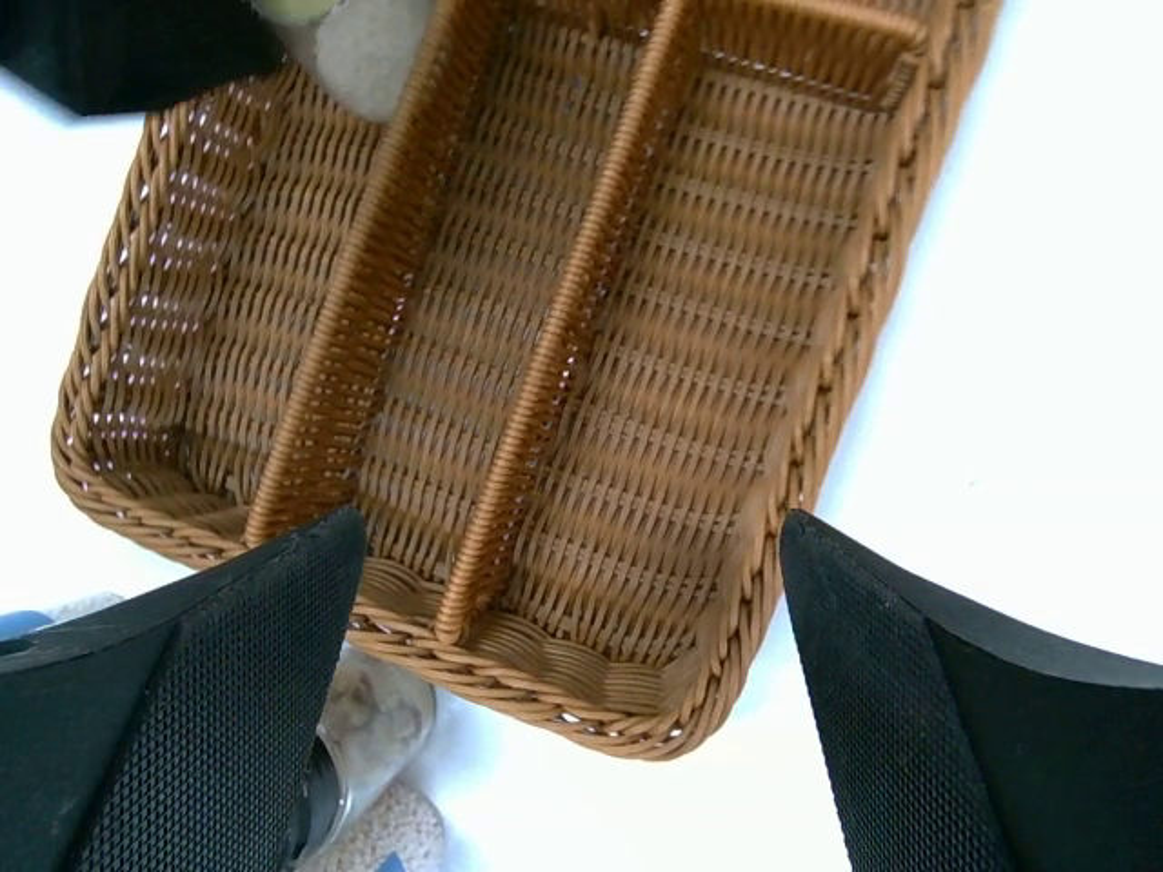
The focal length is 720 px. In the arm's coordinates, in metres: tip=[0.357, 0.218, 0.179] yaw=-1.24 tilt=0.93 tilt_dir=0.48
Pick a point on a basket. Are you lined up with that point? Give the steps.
Basket: at (546, 663)
Spot straight below the gripper: (655, 491)
Gap right in the picture ≈ -0.038 m
Gap up in the picture ≈ -0.065 m
Picture right, in the arm's axes = (cos(yaw), sin(yaw)) = (cos(-1.24), sin(-1.24)) = (0.325, -0.946)
Picture up, in the arm's axes = (-sin(yaw), cos(yaw)) = (0.946, 0.325)
Move = gap right * picture right + gap up * picture up = -0.038 * (0.325, -0.946) + (-0.065) * (0.946, 0.325) = (-0.074, 0.015) m
Target = tip + move = (0.357, 0.218) + (-0.074, 0.015) = (0.283, 0.233) m
Length of the move = sqrt((-0.074)^2 + 0.015^2) = 0.076 m
Lined up (within 0.02 m)? 0.076 >= 0.02, so no
